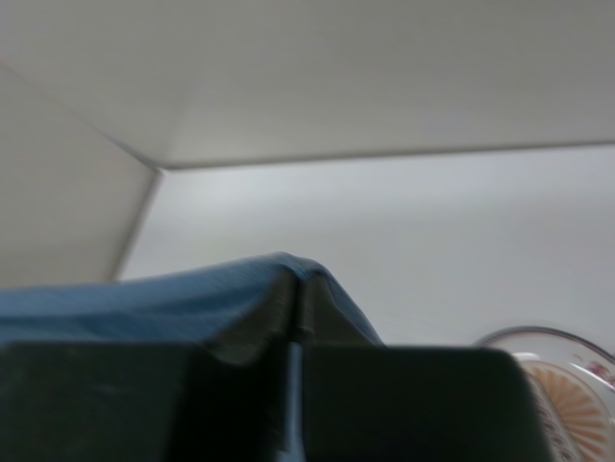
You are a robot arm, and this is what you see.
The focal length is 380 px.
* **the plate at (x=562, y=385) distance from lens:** 43cm.
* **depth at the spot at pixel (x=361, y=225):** 62cm.
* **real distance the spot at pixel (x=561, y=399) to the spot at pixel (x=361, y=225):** 35cm.
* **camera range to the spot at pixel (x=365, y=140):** 63cm.
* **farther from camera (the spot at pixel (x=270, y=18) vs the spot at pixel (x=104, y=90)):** The spot at pixel (x=104, y=90).
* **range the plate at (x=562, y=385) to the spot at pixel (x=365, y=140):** 43cm.
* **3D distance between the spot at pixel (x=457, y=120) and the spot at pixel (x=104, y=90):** 59cm.
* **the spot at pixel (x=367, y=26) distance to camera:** 42cm.
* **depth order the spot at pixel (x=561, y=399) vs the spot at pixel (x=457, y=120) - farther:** The spot at pixel (x=457, y=120).
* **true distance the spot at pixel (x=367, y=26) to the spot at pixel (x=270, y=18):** 11cm.
